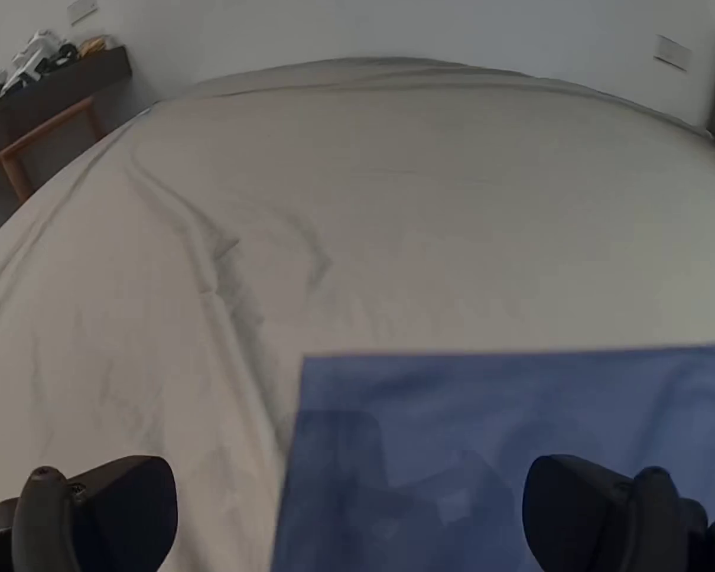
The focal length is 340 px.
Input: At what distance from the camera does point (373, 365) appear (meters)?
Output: 0.182 m
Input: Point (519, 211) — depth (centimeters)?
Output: 28.9 cm
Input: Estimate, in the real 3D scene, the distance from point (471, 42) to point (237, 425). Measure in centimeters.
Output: 115.7 cm
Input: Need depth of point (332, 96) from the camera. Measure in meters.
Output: 0.607 m
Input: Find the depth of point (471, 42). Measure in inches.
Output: 32.9 in
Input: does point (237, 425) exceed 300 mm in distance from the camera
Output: No
